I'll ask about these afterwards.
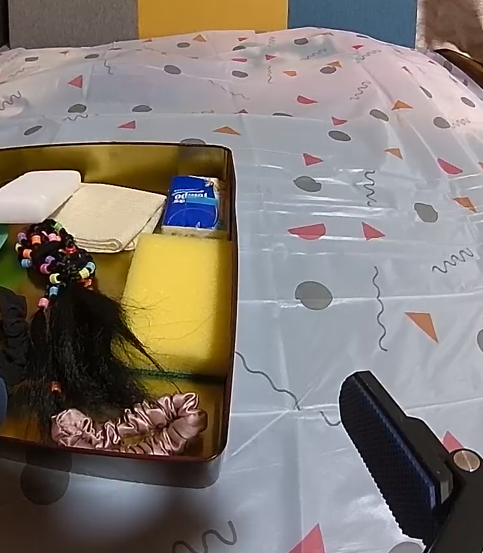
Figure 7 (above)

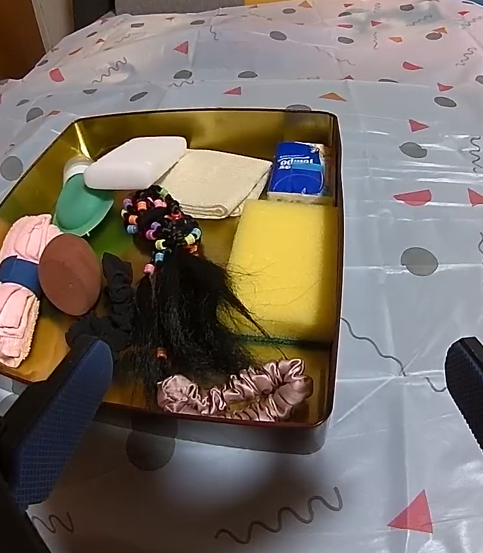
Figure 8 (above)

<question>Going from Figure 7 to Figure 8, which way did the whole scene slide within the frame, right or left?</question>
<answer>Right</answer>
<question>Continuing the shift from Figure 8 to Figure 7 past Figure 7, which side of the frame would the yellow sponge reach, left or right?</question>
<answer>Left</answer>
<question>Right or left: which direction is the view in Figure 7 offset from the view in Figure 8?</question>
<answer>Right</answer>
